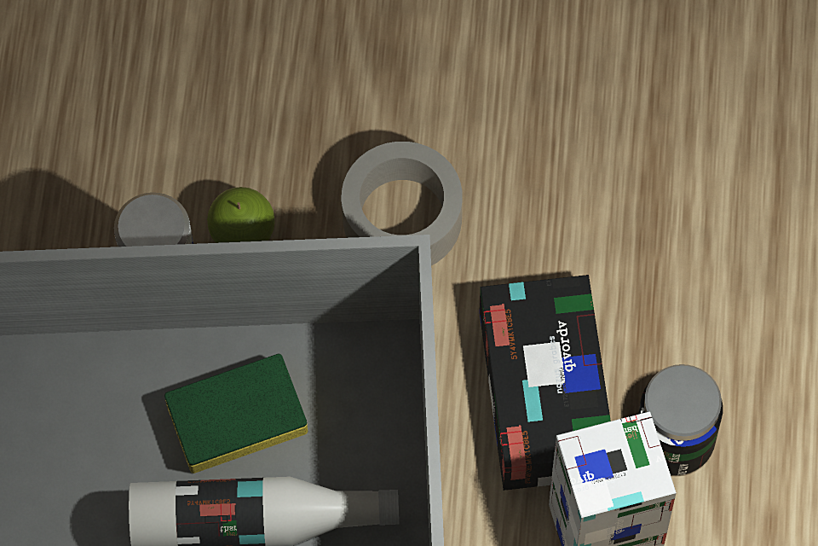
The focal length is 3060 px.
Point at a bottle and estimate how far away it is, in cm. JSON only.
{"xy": [249, 511], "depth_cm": 261.7}
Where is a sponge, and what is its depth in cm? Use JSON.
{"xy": [236, 413], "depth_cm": 268.5}
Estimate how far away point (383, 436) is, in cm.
270.5
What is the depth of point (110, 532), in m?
2.67
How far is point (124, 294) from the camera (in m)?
2.67
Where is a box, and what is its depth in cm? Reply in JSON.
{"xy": [540, 371], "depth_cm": 266.4}
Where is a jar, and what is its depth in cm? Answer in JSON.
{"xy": [684, 415], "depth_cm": 260.6}
